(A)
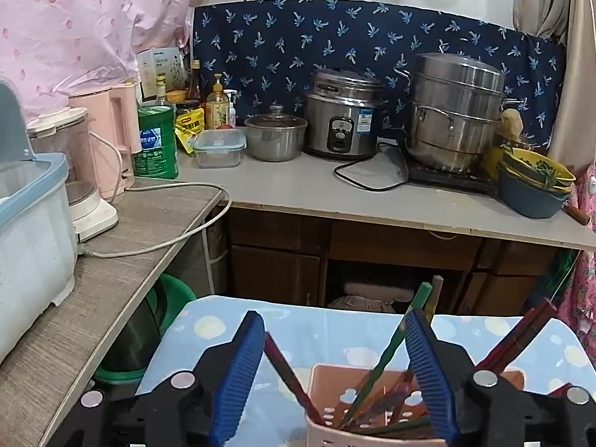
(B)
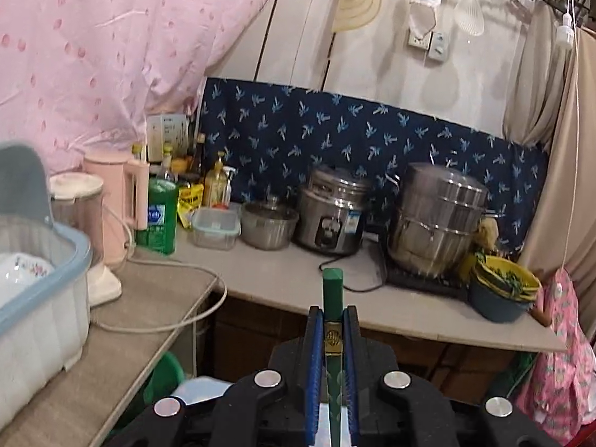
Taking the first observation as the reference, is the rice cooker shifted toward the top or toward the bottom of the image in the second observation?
Toward the bottom
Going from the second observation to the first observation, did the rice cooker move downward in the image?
No
